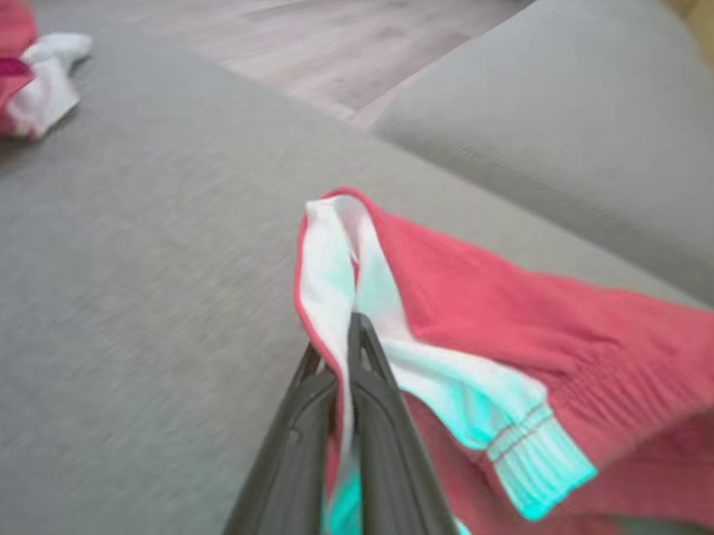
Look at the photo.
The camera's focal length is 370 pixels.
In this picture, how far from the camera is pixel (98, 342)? approx. 5.1 in
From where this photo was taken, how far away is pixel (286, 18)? approx. 61.7 in
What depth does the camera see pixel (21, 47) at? approx. 8.9 in
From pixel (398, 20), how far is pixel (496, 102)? approx. 68.2 in
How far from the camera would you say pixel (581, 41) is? approx. 27.9 in
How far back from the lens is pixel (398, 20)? approx. 73.3 in
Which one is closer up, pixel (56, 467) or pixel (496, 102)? pixel (56, 467)
